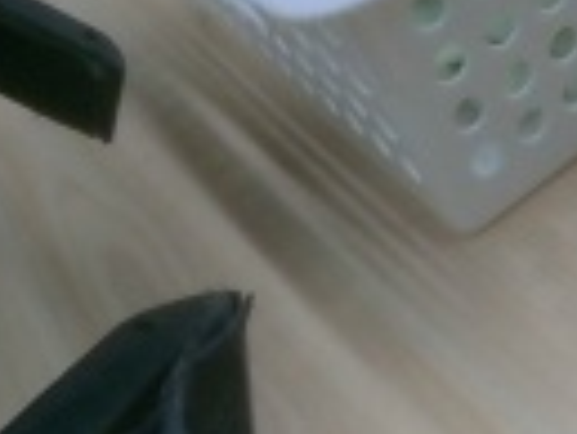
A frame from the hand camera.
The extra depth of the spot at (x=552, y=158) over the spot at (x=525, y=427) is 4 cm.
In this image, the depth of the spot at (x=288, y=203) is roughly 30 cm.
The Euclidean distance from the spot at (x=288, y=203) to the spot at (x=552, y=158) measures 8 cm.
